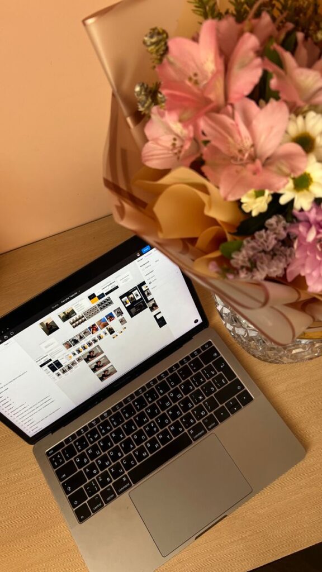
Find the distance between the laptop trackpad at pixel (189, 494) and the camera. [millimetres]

Approximately 732 millimetres.

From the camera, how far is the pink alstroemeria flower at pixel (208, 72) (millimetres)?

Its depth is about 471 millimetres.

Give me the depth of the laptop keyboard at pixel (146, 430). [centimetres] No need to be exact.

It's about 76 centimetres away.

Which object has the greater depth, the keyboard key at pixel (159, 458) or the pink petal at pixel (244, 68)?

The keyboard key lies farther out.

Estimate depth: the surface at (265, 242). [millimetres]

Depth: 480 millimetres.

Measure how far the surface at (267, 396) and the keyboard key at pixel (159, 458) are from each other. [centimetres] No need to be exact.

They're about 16 centimetres apart.

